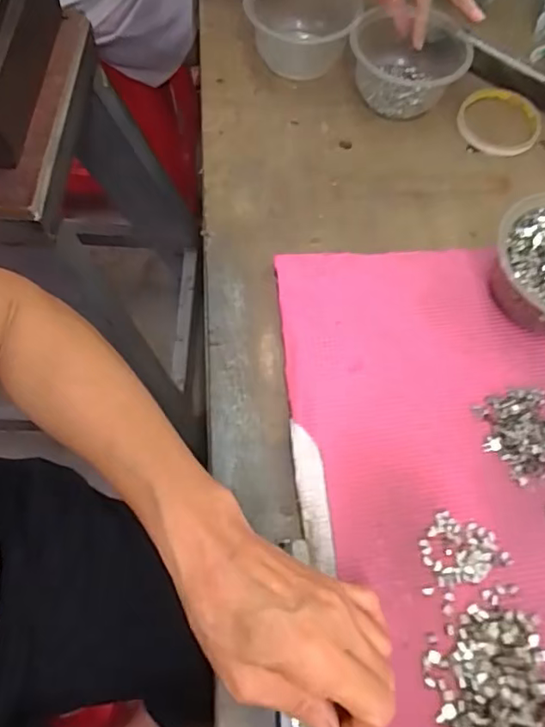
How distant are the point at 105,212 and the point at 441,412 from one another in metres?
1.038

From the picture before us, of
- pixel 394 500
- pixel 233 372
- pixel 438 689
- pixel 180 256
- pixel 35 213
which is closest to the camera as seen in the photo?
pixel 438 689

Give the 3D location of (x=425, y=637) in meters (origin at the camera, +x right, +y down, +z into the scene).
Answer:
(0.094, 0.165, 0.359)

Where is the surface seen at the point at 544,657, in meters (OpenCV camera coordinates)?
(0.164, 0.175, 0.355)

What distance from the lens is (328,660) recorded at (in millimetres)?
274

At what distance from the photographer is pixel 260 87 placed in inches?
21.52

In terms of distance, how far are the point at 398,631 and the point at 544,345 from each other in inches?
9.30

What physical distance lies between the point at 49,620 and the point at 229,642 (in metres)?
0.325

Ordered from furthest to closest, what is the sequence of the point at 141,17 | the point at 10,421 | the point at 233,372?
1. the point at 10,421
2. the point at 141,17
3. the point at 233,372

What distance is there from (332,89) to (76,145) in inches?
16.95

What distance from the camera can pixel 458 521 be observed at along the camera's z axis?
38.4 centimetres

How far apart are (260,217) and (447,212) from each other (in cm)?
17.3

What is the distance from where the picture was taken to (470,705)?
34.4 centimetres

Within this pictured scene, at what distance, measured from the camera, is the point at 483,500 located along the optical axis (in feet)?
1.282

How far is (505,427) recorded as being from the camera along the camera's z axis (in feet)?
1.339

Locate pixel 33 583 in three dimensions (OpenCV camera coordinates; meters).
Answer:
(-0.219, 0.198, 0.536)

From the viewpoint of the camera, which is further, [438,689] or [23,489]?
[23,489]

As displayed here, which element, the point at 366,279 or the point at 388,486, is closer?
the point at 388,486

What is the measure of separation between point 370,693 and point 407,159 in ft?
1.415

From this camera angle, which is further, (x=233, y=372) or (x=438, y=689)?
(x=233, y=372)

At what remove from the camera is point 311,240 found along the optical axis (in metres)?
0.477

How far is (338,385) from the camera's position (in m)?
0.419

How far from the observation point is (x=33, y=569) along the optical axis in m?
0.537
